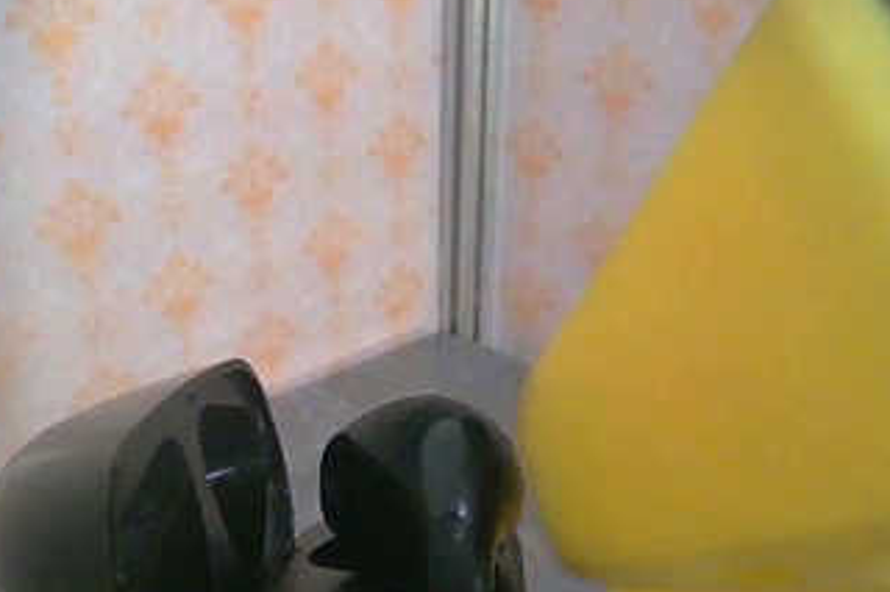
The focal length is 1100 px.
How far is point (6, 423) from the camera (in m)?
0.695
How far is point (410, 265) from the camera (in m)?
0.919
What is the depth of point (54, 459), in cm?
7.9
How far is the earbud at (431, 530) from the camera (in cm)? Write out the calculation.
Real size ≈ 1.4 cm
Edge pixels: (360, 566), (522, 487)
Size in the image = √((522 - 360)² + (566 - 487)²) = 180 px
Distance = focal length × real size / size in the image = 1100 × 1.4 / 180 = 8.6 cm
